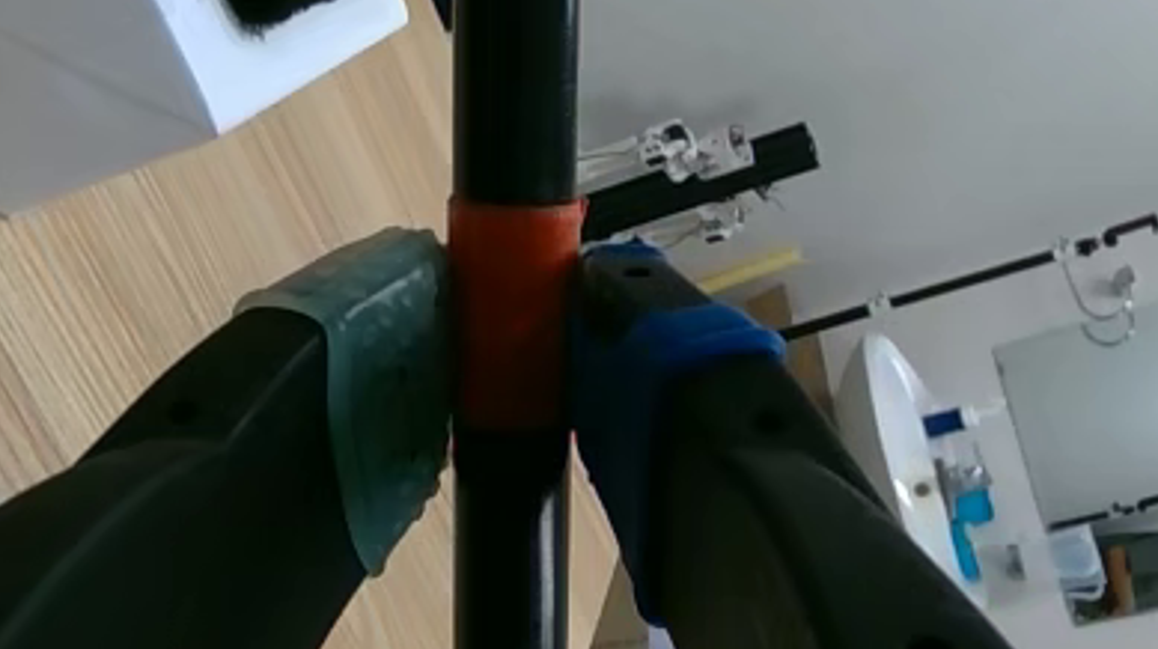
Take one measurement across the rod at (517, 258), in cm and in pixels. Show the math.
Actual size ≈ 1.2 cm
Endpoints: (447, 258), (572, 259)
Size in pixels = √((572 - 447)² + (259 - 258)²) = 125 px
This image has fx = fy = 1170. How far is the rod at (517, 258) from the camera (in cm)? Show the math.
Distance = focal length · actual size / size in pixels = 1170 · 1.2 / 125 = 11.2 cm
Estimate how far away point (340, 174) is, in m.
0.524
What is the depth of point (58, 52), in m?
0.305
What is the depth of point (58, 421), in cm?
33.2
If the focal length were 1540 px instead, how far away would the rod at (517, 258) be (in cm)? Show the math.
Distance = focal length · actual size / size in pixels = 1540 · 1.2 / 125 = 14.8 cm
